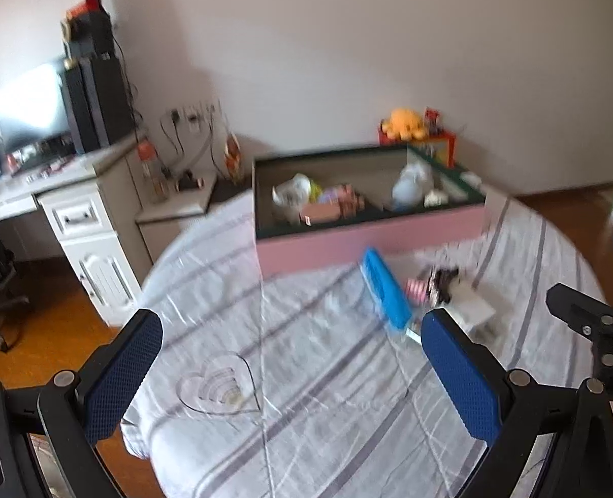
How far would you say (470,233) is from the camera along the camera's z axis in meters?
0.351

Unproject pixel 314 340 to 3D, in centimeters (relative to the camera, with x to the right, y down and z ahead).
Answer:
(0.7, 7.8, 25.8)

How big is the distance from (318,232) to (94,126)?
1.082 meters

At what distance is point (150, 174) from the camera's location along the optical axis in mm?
1094

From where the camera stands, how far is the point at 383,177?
0.516 metres

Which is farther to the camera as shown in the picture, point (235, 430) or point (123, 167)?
point (123, 167)

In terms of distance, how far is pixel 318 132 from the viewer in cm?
137.2

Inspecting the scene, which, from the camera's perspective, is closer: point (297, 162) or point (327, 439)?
point (327, 439)

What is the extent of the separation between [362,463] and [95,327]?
4.706 feet

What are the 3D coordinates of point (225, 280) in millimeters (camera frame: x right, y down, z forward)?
(-88, 35, 331)

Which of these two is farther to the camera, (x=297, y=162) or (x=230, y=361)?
(x=297, y=162)

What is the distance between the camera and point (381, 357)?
0.777 ft

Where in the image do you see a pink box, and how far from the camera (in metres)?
[367, 242], 0.333 metres

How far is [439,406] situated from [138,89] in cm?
151.4

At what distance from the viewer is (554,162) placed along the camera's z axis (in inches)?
64.03

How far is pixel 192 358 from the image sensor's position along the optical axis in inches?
9.65

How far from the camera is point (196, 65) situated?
112.5cm

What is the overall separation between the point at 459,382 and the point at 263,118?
1.391 meters

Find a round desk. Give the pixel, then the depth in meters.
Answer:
(296, 420), 0.197 meters
